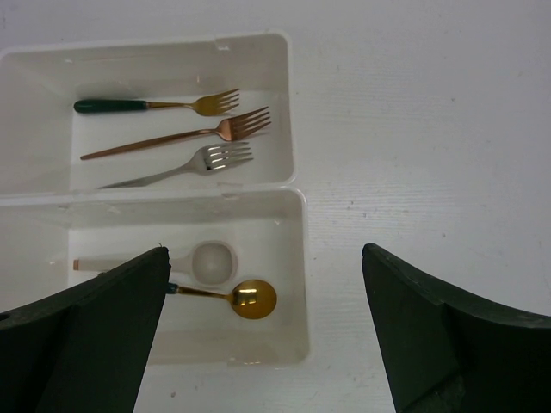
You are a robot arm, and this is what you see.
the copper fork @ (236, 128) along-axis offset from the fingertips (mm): 226
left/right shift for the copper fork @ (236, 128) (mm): left by 38
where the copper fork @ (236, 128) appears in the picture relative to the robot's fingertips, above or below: above
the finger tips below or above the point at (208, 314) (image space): above
